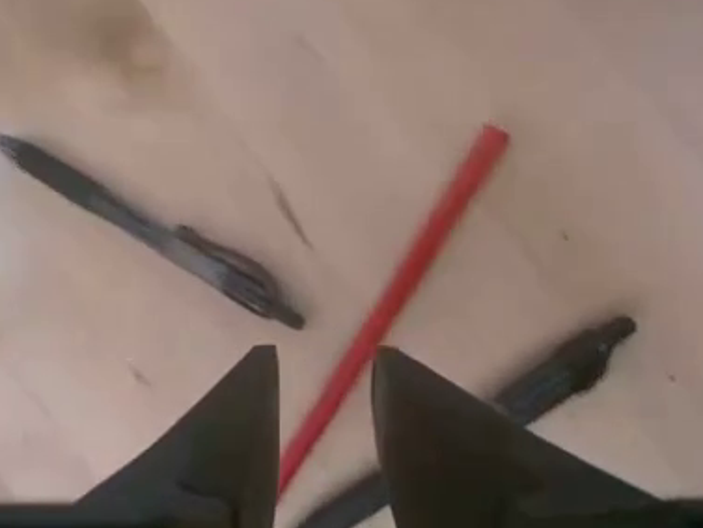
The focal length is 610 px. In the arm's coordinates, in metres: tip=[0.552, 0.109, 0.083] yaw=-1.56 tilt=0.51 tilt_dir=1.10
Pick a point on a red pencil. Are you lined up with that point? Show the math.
Red pencil: pixel (399, 297)
Going straight down, the gripper lands at: (434, 302)
Gap right in the picture ≈ -0.010 m
Gap up in the picture ≈ 0.001 m
Picture right, in the arm's axes = (cos(yaw), sin(yaw)) = (cos(-1.56), sin(-1.56)) = (0.011, -1.000)
Picture up, in the arm's axes = (-sin(yaw), cos(yaw)) = (1.000, 0.011)
Move = gap right × picture right + gap up × picture up = -0.010 × (0.011, -1.000) + 0.001 × (1.000, 0.011) = (0.001, 0.010) m
New position = tip + move = (0.552, 0.109) + (0.001, 0.010) = (0.553, 0.119) m
Distance to move = √(0.001² + 0.010²) = 0.010 m
Lined up (within 0.02 m)? 0.010 < 0.02, so yes
